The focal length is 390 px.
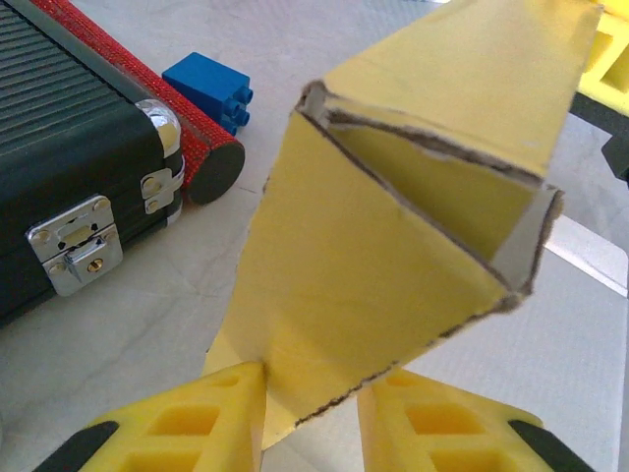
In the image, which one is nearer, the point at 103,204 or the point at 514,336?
the point at 103,204

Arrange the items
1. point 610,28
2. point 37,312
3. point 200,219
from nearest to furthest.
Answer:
point 610,28 → point 37,312 → point 200,219

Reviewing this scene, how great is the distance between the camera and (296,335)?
0.08 m

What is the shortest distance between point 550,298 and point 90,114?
0.24 m

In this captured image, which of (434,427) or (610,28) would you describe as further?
(610,28)

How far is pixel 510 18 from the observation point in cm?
6.5

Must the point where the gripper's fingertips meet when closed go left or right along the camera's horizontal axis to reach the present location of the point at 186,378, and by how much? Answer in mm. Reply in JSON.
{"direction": "left", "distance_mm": 48}

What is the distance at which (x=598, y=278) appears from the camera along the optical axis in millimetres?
238

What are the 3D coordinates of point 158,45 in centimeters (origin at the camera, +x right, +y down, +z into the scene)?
(-10.9, -13.9, 27.7)

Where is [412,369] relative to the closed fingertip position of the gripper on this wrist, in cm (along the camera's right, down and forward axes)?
(4.6, 2.4, 8.0)

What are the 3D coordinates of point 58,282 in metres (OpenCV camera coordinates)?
(-0.089, 0.016, 0.136)

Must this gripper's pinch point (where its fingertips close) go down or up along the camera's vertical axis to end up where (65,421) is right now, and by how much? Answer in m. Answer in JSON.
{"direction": "down", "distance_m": 0.028}

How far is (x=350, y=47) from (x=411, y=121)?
1.099 feet

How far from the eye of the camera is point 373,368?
6.5 cm

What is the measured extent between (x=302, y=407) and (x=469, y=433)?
0.04 metres

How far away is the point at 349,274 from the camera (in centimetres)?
6.0

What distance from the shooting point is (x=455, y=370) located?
17.7cm

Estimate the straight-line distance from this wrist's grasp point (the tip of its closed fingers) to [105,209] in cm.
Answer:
9.2

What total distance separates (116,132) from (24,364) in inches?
3.54

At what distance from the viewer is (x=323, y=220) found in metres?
0.06

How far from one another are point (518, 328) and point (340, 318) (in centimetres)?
17.4

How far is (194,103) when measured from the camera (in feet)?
0.70

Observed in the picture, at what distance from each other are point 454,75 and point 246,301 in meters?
0.06

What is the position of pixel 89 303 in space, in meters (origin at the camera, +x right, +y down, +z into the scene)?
(-0.089, 0.027, 0.156)

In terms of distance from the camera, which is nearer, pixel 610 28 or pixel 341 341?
pixel 341 341

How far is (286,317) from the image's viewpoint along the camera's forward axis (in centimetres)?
7.6

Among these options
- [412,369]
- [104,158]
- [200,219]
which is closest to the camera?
[104,158]
